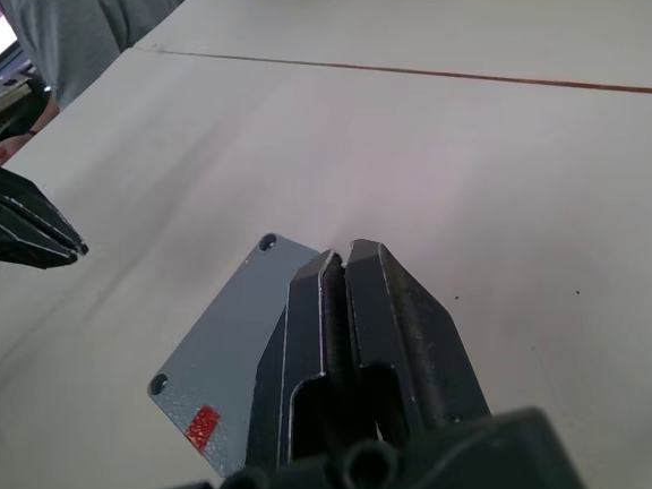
Q: the point at (402, 279) further than 4 cm from cam
A: Yes.
Q: Camera-to-point at (431, 341) range? (in centimetres) Digits only.
A: 6.5
Q: In this picture, how far from the camera is the point at (213, 77)? (in centimetres) Digits only.
A: 36.7
Q: What's the depth of the point at (299, 336) in this frame? (in centimetres) Digits only.
A: 7.2
Q: I'd like the distance from the camera to the point at (138, 320). (in centimetres) Digits only.
A: 22.0
